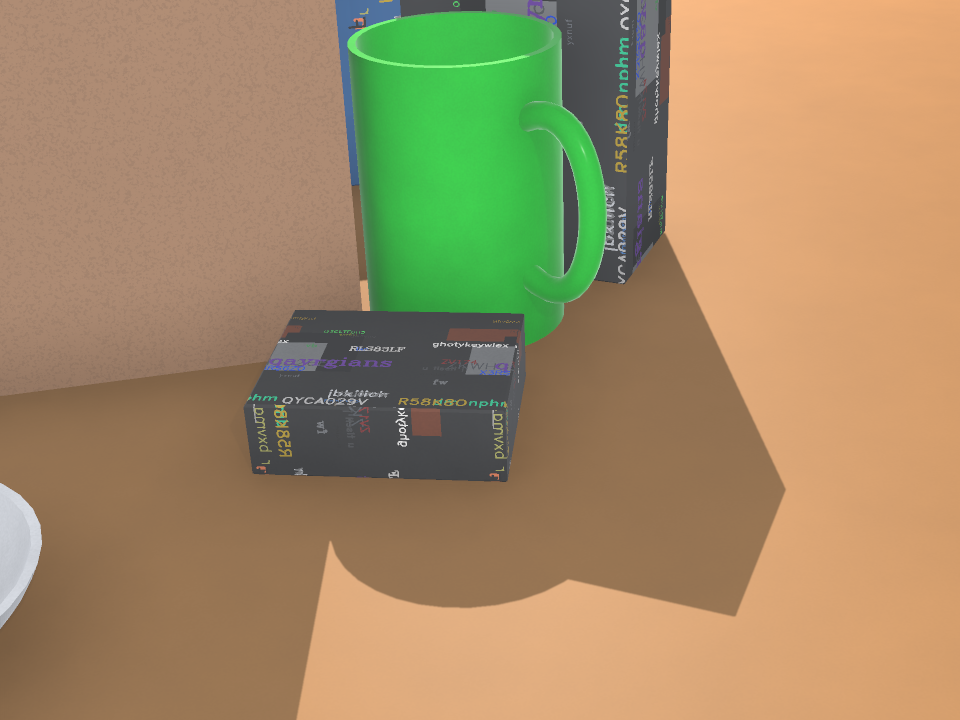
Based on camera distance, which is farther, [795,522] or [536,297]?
[536,297]

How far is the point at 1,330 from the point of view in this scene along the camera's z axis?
0.497m

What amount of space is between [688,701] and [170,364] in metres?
0.255

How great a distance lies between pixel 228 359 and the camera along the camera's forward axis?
521 millimetres

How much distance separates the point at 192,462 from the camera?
462mm

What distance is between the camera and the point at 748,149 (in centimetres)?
71.6

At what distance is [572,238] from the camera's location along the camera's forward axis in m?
0.573

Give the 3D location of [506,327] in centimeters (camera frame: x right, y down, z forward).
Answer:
(0.9, -1.2, 48.2)

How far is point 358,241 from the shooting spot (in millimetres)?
626

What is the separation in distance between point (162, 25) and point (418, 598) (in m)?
0.214

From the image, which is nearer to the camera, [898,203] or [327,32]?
[327,32]

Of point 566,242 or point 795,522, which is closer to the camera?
point 795,522

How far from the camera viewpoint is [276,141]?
0.486 metres

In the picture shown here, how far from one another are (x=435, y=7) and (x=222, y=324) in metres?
0.156

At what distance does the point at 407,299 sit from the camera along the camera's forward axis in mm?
518

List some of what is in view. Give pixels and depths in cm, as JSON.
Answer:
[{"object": "box", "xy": [390, 396], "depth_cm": 44.1}]

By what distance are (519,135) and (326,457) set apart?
13.7cm

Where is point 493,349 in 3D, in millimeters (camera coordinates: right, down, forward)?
(5, -4, 468)
